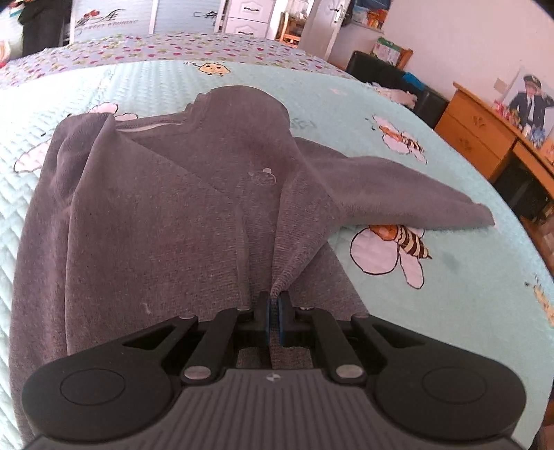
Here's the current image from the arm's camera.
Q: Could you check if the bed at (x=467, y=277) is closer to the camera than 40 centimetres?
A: Yes.
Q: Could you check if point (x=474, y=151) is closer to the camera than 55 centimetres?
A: No.
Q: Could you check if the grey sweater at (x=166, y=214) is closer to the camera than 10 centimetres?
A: No.
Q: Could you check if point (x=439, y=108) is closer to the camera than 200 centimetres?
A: Yes.
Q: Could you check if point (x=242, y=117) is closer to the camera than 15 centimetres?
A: No.
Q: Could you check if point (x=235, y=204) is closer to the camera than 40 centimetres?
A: Yes.
